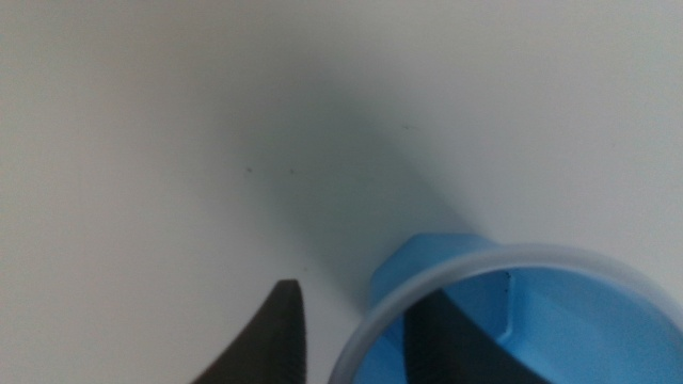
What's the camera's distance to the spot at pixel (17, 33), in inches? 5.8 inches
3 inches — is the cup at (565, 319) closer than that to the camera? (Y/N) N
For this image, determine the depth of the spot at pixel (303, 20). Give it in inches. 5.7 inches
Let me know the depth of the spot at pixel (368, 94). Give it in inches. 5.7 inches
